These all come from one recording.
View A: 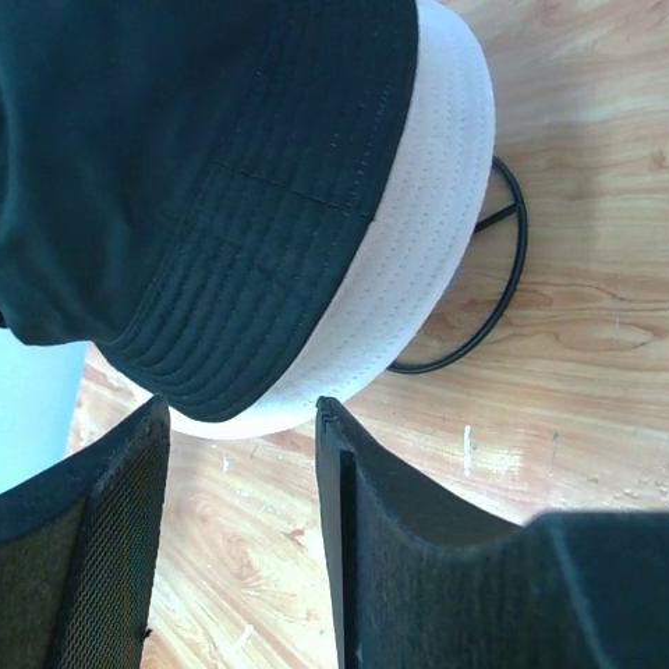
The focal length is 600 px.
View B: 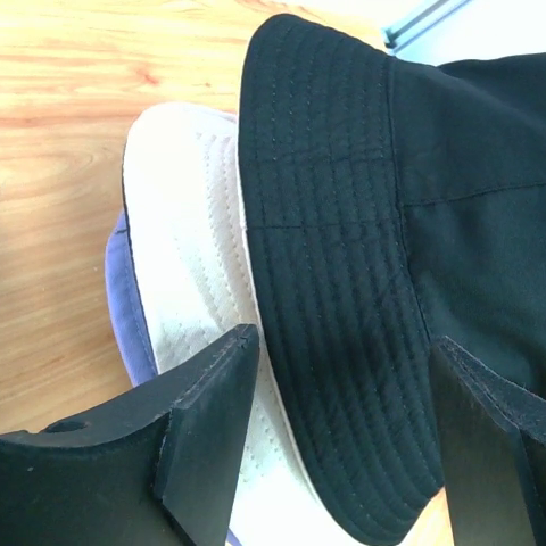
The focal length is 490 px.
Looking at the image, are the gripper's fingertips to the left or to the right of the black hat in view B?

left

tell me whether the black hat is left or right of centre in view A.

left

